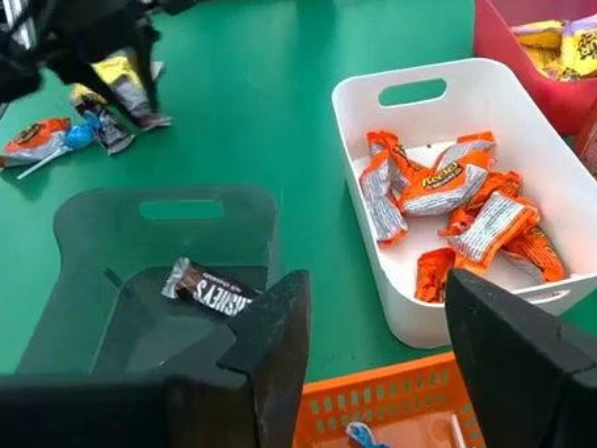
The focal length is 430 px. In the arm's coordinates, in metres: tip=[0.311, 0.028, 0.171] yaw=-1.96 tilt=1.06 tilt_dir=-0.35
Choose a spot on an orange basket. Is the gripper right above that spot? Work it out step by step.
Orange basket: pixel (403, 397)
Going straight down, the gripper lands at: (374, 445)
Offset right in the picture ≈ 0.017 m
Offset up in the picture ≈ 0.019 m
Picture right, in the arm's axes = (cos(yaw), sin(yaw)) = (cos(-1.96), sin(-1.96)) = (-0.379, -0.925)
Picture up, in the arm's axes = (-sin(yaw), cos(yaw)) = (0.925, -0.379)
Move = offset right × picture right + offset up × picture up = 0.017 × (-0.379, -0.925) + 0.019 × (0.925, -0.379) = (0.011, -0.023) m
New position = tip + move = (0.311, 0.028) + (0.011, -0.023) = (0.322, 0.005) m
Distance to move = √(0.011² + (-0.023)²) = 0.025 m
Lined up (within 0.02 m)? 0.025 ≥ 0.02, so no
